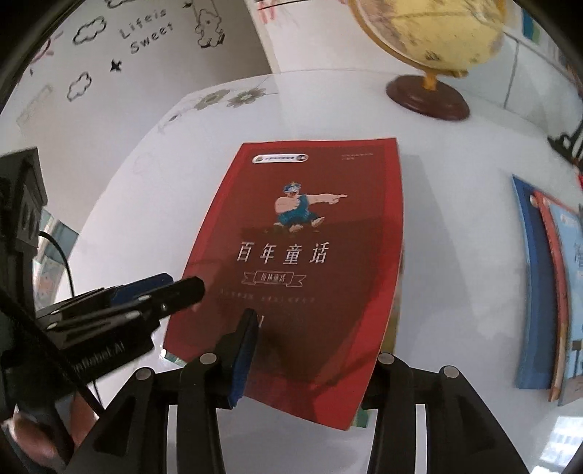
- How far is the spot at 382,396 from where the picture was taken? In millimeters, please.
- About 63mm from the camera.
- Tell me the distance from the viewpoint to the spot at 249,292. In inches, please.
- Maybe 5.4in.
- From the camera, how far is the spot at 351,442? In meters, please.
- The camera is 0.121m from the spot at 351,442.
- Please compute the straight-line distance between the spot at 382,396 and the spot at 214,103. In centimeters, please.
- 57.2cm
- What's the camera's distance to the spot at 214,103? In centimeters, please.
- The camera is 40.3cm from the spot at 214,103.
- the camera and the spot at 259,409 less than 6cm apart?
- No.
